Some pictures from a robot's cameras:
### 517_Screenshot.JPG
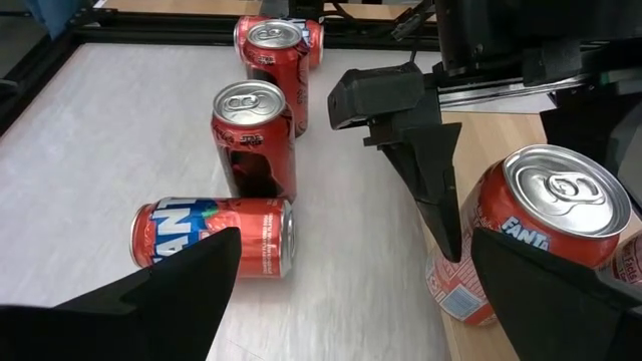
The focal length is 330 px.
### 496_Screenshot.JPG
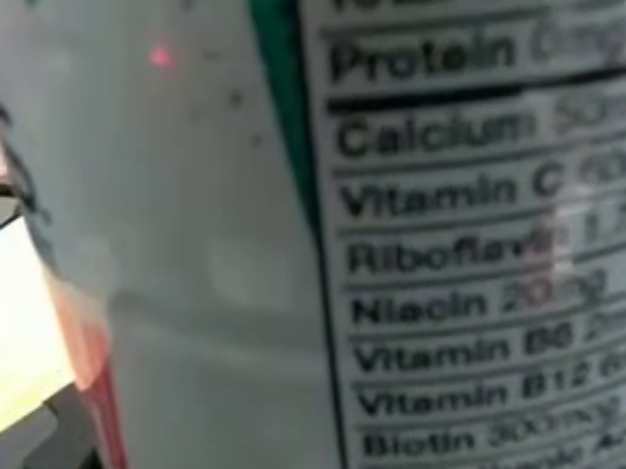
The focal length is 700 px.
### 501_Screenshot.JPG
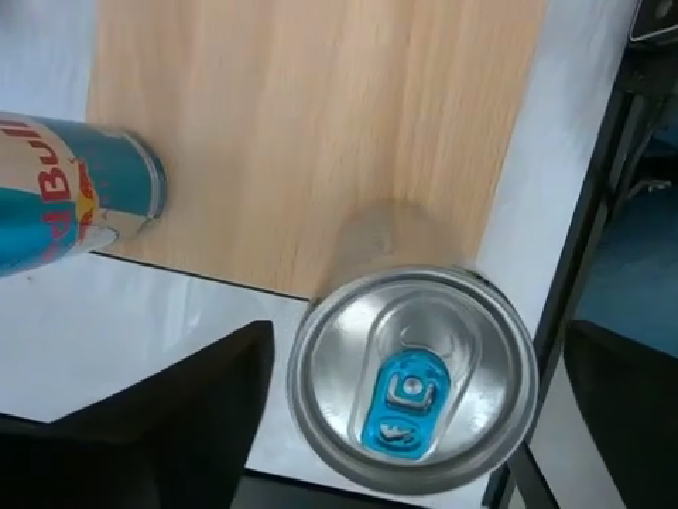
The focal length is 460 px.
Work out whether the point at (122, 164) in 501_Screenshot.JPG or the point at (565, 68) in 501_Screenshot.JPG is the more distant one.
point at (565, 68) in 501_Screenshot.JPG
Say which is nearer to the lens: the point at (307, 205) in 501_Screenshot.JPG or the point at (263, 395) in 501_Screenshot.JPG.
point at (263, 395) in 501_Screenshot.JPG
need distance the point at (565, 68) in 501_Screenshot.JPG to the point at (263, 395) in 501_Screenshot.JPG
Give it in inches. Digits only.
9.6
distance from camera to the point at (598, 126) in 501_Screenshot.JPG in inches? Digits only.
9.9
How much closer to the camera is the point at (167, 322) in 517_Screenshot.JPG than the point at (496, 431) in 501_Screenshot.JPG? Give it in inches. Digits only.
1.9
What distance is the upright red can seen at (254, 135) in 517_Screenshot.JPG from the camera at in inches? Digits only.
9.3
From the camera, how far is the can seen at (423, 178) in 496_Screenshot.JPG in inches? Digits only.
1.7
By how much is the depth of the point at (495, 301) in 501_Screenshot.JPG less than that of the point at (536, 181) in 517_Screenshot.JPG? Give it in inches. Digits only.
2.0
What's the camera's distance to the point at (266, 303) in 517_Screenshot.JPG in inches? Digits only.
10.8
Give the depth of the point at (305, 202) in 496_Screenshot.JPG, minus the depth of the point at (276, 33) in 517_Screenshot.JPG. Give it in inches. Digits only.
-10.6
